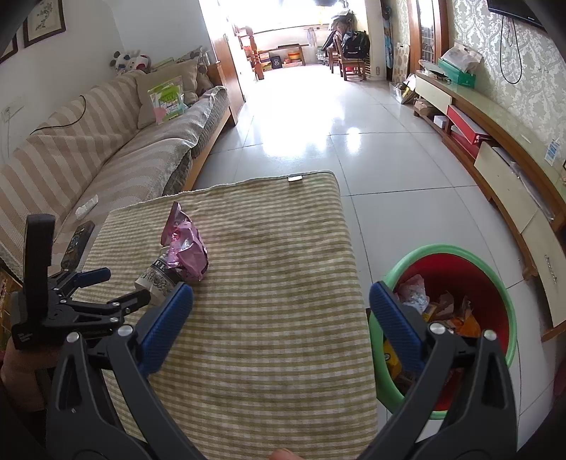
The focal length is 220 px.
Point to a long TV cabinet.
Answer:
[513, 166]

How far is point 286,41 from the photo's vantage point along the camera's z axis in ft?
10.28

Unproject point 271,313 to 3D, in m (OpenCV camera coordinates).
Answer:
(-0.011, 0.104, 0.231)

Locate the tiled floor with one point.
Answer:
(354,117)

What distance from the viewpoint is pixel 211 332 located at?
8.84 inches

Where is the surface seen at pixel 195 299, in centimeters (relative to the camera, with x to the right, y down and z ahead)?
(-11.3, 10.1, 25.6)

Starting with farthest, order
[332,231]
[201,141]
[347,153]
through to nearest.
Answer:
[347,153], [201,141], [332,231]

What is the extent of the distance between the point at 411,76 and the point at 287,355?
2411 millimetres

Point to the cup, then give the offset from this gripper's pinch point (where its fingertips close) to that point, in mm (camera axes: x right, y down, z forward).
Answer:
(156, 278), offset (-160, 35, 107)

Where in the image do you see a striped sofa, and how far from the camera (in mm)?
(106, 152), 915 mm

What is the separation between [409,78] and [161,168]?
2.31 m

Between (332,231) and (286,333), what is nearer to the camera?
(286,333)

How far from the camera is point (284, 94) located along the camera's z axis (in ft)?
7.04

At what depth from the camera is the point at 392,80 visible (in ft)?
6.85

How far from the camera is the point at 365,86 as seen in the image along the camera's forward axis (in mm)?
2054

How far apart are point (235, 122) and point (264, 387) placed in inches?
74.38

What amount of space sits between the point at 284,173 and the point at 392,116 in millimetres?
1107

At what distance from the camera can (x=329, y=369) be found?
17.8 centimetres

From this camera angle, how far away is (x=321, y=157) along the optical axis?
1190 mm

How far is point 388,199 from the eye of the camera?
35.40 inches

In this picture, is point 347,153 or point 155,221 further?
point 347,153
